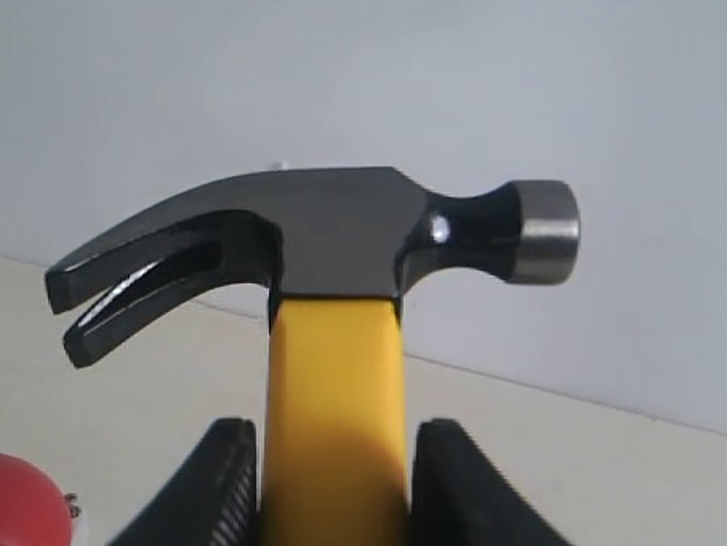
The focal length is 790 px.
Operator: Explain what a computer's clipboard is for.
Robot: A clipboard temporarily holds copied or cut data so that it can be pasted somewhere else.
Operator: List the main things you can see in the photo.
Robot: Claw hammer, gripper fingers, rounded red object, pale surface, plain wall
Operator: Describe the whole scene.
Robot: A claw hammer with a dark head and a yellow handle is held upright between two black gripper fingers. Behind it are a pale surface and a plain greyish wall. Part of a rounded red object shows at the lower left edge.
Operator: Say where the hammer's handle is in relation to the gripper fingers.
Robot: The hammer's handle is between the two black gripper fingers.
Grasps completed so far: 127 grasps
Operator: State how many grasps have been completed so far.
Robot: 127 grasps have been completed so far.
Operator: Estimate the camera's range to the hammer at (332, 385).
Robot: ~4.1 in
